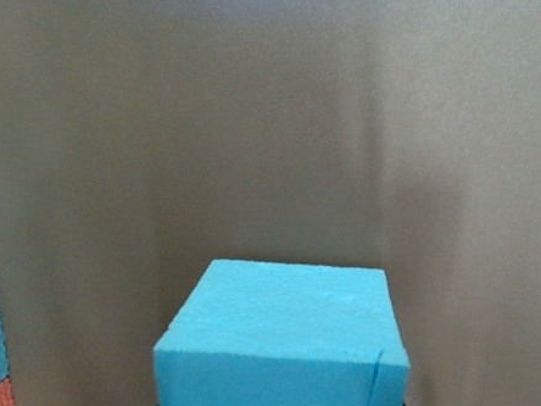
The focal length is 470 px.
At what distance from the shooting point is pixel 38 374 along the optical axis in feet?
0.635

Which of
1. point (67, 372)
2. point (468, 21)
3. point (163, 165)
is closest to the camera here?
point (468, 21)

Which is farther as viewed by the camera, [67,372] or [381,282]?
[67,372]

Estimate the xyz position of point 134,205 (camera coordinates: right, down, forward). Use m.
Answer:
(-0.047, 0.001, 0.170)

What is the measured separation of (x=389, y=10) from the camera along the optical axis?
14.2 cm

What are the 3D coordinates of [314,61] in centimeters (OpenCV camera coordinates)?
(1.4, -4.4, 14.9)

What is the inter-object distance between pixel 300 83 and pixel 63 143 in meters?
0.083

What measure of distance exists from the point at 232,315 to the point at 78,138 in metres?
0.087

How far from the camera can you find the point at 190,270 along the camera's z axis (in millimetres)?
172

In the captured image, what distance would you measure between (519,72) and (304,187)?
7.6cm

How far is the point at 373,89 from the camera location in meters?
0.148

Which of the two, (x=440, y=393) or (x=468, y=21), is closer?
(x=468, y=21)

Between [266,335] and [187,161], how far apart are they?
2.86 inches

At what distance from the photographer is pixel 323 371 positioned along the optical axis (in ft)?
0.347

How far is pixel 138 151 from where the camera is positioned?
165 mm

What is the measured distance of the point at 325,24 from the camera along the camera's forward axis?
146 mm

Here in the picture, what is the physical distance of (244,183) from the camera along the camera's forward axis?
0.530ft

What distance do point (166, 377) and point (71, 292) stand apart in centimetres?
8.7

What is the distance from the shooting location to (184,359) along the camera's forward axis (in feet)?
0.357

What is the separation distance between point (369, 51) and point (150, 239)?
0.098 metres

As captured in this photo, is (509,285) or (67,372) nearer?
(509,285)

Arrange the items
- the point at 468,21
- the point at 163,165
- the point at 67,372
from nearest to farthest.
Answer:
the point at 468,21 < the point at 163,165 < the point at 67,372

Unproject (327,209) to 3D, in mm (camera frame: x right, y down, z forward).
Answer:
(19, 2, 159)
